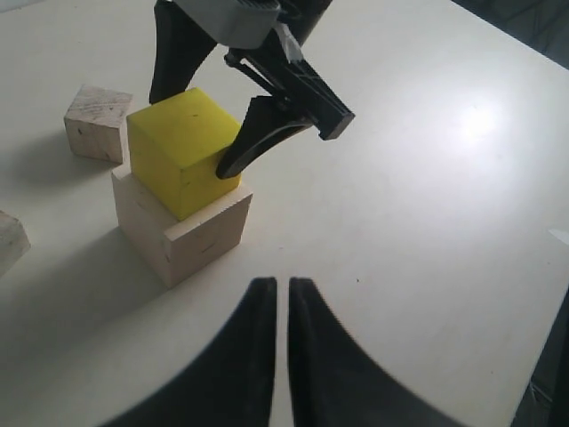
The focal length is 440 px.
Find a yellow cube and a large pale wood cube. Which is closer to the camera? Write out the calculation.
Yellow cube: pixel (180, 135), depth: about 29.4 cm
Large pale wood cube: pixel (176, 248), depth: about 32.5 cm
Comparison: 29.4 < 32.5
Closer: yellow cube
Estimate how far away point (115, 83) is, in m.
0.513
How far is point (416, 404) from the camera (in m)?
0.064
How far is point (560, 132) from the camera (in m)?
0.646
